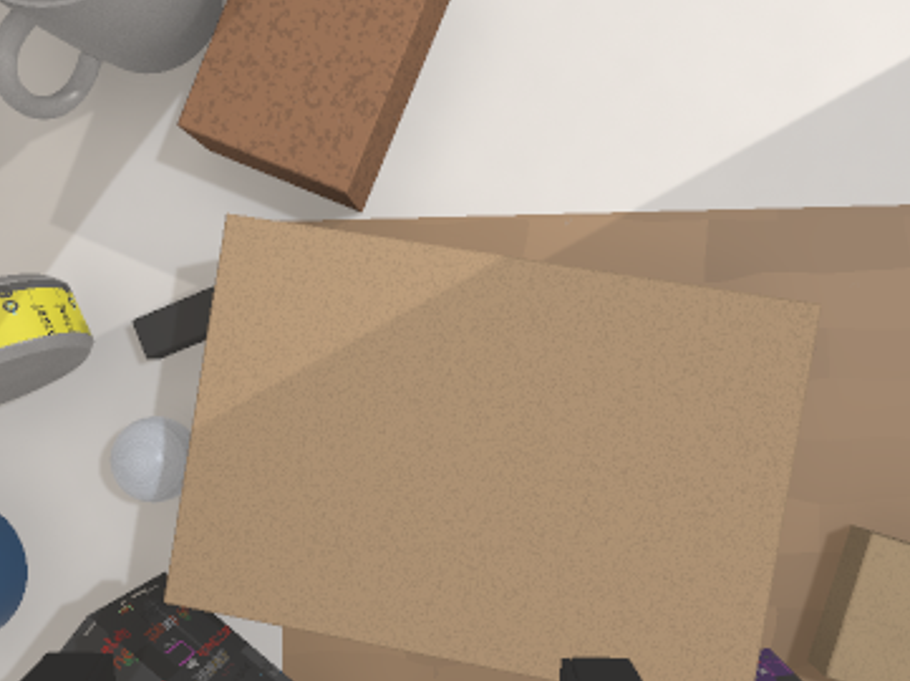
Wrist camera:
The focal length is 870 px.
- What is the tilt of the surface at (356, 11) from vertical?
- about 90°
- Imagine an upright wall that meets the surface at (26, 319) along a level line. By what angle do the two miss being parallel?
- about 36°
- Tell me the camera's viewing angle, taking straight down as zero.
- about 4°
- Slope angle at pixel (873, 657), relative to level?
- about 0°
